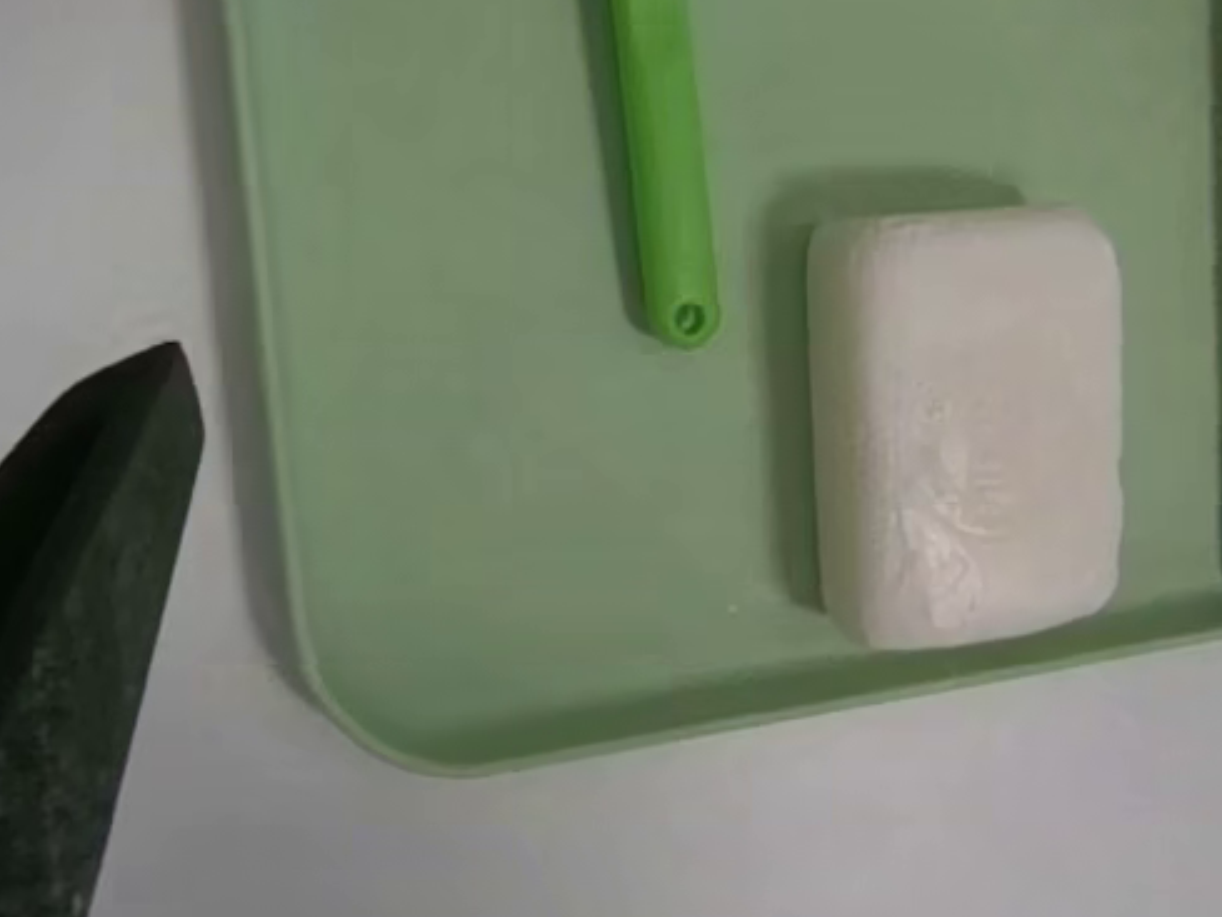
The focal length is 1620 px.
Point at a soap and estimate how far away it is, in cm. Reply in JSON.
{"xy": [955, 298], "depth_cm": 31.1}
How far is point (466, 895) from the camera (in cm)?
32.9
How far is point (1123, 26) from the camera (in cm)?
34.2
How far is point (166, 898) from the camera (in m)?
0.310
